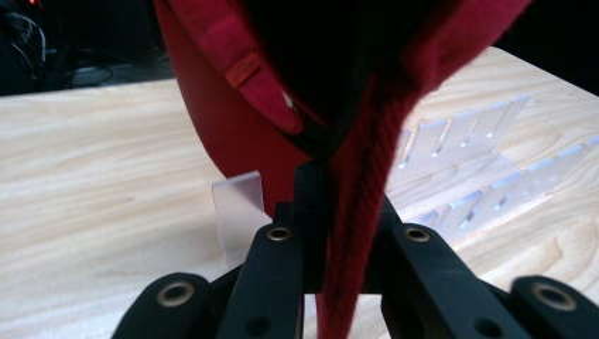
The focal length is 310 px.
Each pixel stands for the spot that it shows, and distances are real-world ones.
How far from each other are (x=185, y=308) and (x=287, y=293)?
0.059 feet

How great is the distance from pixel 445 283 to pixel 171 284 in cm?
5.2

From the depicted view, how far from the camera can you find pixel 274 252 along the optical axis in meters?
0.067

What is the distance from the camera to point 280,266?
6.3cm

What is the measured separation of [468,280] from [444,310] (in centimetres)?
1.1

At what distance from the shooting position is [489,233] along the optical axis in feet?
0.916

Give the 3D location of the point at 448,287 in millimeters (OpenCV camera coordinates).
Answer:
(28, 22, 57)

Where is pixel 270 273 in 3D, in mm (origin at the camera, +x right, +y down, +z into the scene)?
(-6, 21, 61)

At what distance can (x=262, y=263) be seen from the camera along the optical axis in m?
0.063

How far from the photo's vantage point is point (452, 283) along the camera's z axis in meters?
0.058

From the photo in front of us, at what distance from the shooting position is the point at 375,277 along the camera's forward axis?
3.17 inches

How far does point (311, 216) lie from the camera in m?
0.079

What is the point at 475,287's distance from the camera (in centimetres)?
5.7

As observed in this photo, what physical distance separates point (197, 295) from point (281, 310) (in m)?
0.017

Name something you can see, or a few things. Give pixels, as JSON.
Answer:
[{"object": "small clear upright plate", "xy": [236, 212]}, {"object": "red cloth", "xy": [226, 120]}]
